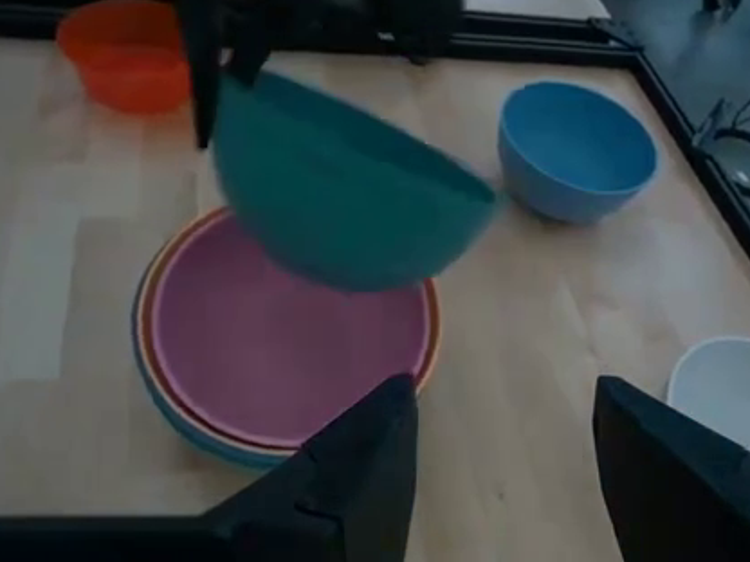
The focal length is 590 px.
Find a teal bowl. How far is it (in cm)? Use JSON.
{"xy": [363, 209], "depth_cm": 23.9}
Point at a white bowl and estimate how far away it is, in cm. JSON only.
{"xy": [740, 388], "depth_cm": 44.0}
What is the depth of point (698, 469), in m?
0.069
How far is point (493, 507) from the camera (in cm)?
38.8
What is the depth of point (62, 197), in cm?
45.7
